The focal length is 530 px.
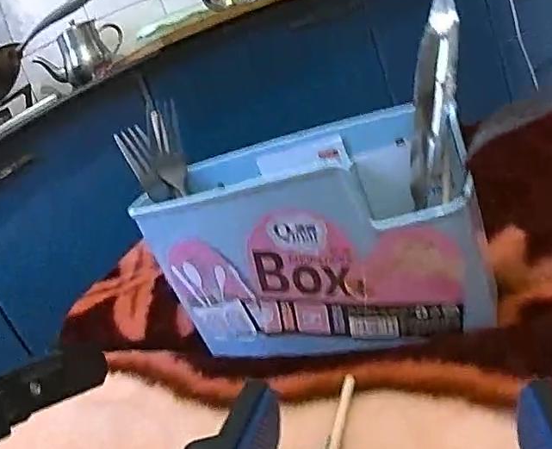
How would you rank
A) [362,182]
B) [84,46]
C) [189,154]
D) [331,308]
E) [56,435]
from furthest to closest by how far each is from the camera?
[84,46] > [189,154] > [56,435] > [362,182] > [331,308]

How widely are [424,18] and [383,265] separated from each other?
0.99 meters

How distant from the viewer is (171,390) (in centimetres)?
31.6

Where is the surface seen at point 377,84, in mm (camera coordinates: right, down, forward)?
(201, -290, 1048)

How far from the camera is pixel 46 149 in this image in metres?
0.77

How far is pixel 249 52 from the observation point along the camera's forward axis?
906 millimetres

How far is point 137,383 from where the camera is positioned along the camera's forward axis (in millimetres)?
340

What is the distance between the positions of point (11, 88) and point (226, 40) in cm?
46.8

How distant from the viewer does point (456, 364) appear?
23.7cm

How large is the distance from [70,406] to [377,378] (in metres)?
0.23

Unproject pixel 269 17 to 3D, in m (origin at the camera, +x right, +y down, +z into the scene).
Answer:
(-0.025, -0.372, 0.909)

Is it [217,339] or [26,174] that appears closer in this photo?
[217,339]

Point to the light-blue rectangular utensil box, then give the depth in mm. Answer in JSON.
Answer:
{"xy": [325, 253], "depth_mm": 262}

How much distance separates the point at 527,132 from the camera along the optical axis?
1.479 ft

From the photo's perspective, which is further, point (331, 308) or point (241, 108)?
point (241, 108)

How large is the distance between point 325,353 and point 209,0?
107.5 centimetres

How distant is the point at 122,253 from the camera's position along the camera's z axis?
86.4cm

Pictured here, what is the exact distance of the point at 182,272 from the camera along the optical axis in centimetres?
31.1
